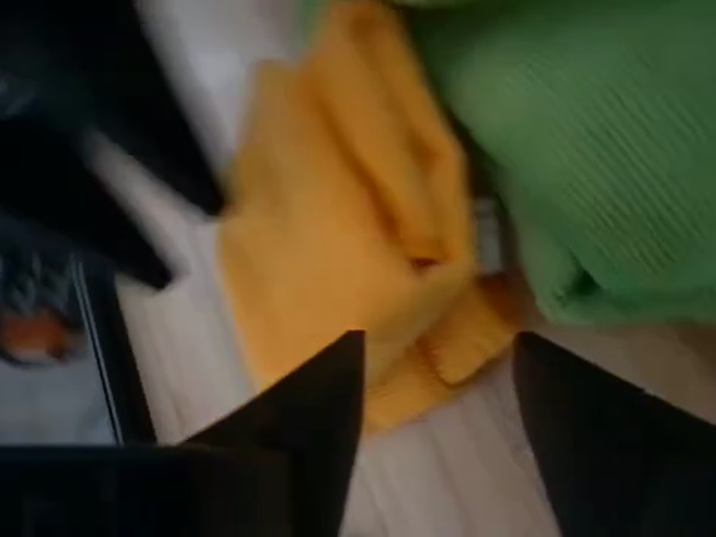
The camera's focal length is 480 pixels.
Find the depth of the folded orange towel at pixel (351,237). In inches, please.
5.1 in

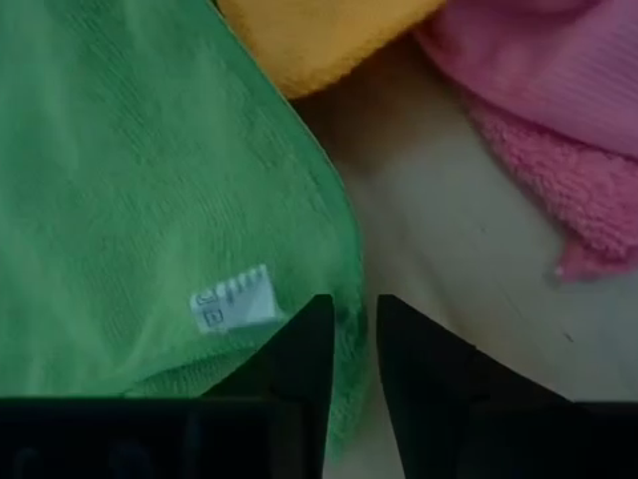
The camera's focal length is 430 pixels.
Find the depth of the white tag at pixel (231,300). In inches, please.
4.7 in

